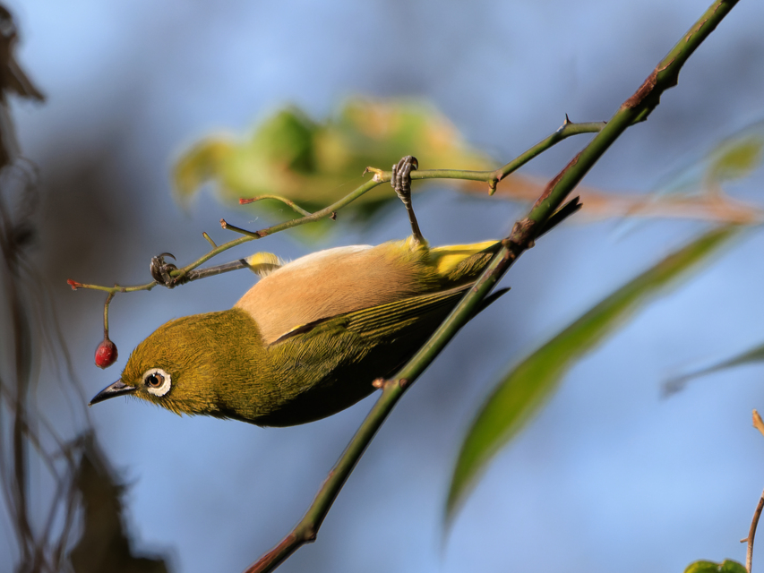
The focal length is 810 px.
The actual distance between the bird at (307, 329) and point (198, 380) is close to 0.03 m.
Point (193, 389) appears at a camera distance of 0.18 m.
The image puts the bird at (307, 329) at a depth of 0.18 m.
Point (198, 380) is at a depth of 0.18 m.
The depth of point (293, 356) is 0.18 m.
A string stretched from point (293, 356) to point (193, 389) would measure 0.02 m.
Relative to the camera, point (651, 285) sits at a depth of 0.18 m.
